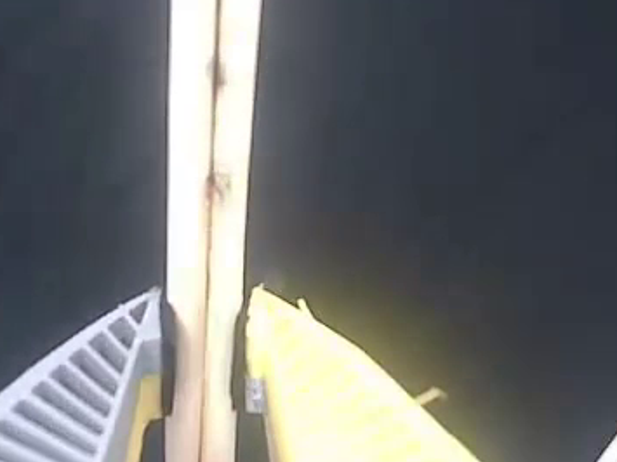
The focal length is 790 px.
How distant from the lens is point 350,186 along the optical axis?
11.37 inches

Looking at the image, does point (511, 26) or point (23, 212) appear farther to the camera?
point (511, 26)

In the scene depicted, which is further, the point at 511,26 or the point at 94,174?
the point at 511,26

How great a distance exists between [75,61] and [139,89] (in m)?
0.03

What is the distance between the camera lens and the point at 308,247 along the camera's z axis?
0.908 feet

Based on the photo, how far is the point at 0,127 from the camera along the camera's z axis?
284 millimetres

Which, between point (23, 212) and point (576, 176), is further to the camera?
point (576, 176)

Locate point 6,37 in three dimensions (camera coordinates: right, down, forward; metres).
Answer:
(-0.116, -0.074, 0.295)

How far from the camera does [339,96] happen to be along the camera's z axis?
0.986ft

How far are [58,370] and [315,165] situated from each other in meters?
0.19

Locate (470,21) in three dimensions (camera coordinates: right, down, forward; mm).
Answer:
(67, -87, 331)

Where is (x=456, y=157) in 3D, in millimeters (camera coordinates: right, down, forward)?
(57, -29, 307)

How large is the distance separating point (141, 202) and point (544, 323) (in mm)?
155

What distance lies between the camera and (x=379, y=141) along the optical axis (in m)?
0.30

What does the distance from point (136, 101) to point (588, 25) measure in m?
0.20

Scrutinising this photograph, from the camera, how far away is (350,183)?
0.949ft

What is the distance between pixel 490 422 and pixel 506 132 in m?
0.11

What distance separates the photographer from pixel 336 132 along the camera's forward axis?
0.967 ft

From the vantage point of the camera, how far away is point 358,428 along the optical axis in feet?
0.33

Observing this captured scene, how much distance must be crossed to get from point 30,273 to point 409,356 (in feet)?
0.44

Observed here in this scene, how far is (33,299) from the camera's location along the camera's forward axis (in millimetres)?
271
